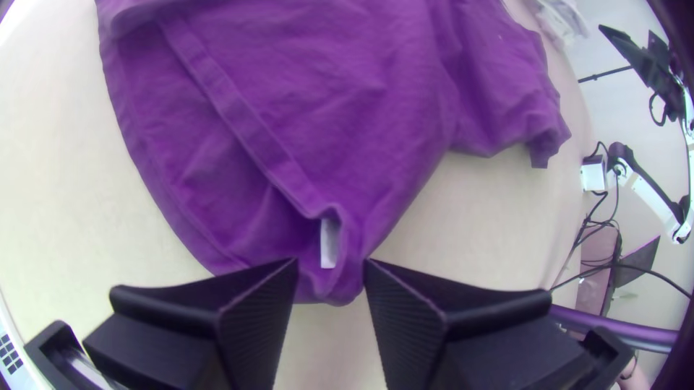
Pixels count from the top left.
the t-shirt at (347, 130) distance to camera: 15.0 centimeters
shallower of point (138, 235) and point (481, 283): Point (138, 235)
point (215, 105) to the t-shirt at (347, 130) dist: 8.3 centimeters
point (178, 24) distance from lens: 12.1 centimeters
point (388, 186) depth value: 14.4 centimeters
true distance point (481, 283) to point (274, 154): 21.4 centimeters
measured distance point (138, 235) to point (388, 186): 15.8 centimeters
